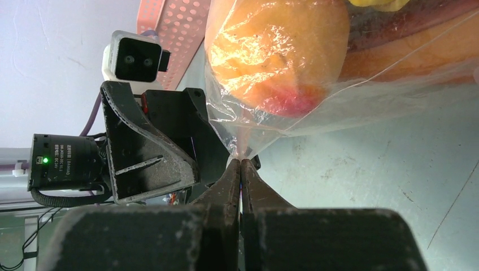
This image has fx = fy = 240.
- How much approach distance remains between the fingertips and the orange-yellow fruit near [277, 40]? Answer in cm.
= 3.2
- Sideways adjustment for the orange-yellow fruit near [277, 40]? Answer in cm.
= 1.8 right
